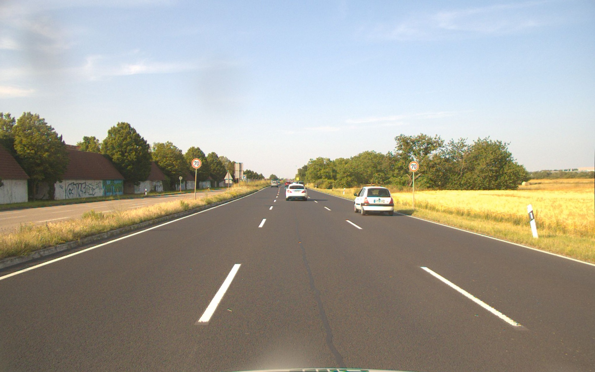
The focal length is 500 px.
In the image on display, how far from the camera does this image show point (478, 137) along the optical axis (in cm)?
7120

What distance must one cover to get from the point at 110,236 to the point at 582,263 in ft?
38.2

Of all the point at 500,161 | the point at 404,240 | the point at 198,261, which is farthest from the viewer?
the point at 500,161

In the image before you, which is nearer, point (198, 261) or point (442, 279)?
point (442, 279)

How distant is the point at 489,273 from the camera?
8.79 meters

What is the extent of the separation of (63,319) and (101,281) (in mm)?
2247

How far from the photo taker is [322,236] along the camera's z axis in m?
14.8

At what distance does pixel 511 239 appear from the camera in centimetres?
1419

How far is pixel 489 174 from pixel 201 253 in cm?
6563

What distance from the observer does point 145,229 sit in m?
16.3

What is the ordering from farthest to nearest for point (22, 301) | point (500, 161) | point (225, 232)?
1. point (500, 161)
2. point (225, 232)
3. point (22, 301)

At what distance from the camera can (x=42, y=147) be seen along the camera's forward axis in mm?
55506

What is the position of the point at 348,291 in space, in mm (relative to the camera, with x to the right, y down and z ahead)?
(657, 1472, 7124)

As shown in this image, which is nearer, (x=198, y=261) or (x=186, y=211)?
(x=198, y=261)

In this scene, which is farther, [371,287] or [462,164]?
[462,164]

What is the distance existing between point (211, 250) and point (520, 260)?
6659 mm

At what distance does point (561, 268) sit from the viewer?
9.42 meters

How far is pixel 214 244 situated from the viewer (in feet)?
41.2

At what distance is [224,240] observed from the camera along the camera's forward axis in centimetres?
1351

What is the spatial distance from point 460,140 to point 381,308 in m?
71.4

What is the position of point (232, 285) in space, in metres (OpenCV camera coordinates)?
(-1.06, 1.49, 7.60)

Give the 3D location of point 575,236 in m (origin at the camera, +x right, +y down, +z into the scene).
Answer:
(8.22, 1.54, 15.10)

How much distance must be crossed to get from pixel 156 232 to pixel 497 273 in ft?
33.4
